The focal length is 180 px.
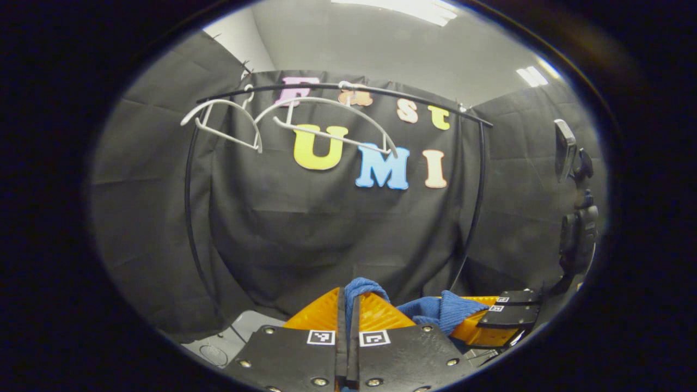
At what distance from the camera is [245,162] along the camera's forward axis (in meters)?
0.87

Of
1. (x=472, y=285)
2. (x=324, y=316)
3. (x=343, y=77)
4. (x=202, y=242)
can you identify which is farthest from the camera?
(x=343, y=77)

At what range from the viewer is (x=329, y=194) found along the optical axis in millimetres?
948

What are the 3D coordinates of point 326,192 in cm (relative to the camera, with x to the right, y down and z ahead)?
(-11.8, -3.1, 94.6)

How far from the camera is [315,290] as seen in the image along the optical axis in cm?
87.8

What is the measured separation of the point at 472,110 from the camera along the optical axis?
999mm

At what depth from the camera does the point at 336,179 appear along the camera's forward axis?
959 millimetres

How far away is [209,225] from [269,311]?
763mm

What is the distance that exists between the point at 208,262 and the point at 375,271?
970 mm

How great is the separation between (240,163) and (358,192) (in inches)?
28.48

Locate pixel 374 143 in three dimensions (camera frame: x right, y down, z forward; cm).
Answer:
(15.4, -35.8, 96.3)

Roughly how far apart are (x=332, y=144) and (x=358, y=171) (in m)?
0.24

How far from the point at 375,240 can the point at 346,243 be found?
0.553 ft

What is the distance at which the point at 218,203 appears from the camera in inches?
31.50

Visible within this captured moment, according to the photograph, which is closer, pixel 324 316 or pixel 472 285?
pixel 324 316

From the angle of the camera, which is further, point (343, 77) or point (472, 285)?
point (343, 77)

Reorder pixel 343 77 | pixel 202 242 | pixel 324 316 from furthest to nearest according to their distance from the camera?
pixel 343 77
pixel 202 242
pixel 324 316

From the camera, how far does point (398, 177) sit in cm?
97.6

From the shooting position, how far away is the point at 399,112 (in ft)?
3.30

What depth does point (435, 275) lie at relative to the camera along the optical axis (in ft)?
3.19

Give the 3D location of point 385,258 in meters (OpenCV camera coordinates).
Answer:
(0.217, 0.406, 0.940)

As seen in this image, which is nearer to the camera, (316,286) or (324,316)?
(324,316)

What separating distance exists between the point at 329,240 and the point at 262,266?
0.44m
